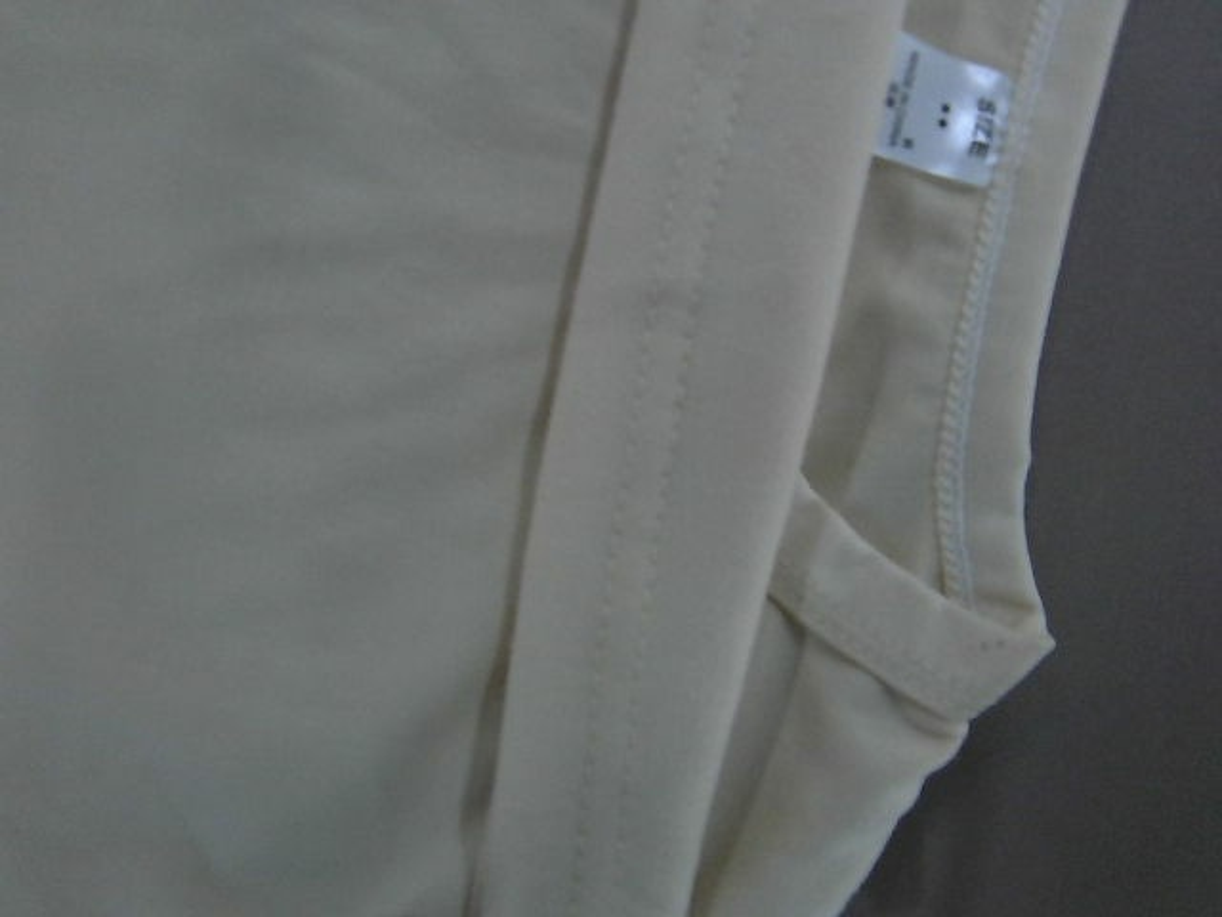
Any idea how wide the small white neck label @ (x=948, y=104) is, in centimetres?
roughly 2 centimetres
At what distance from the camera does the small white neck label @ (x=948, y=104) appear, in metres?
Looks like 0.15 metres.
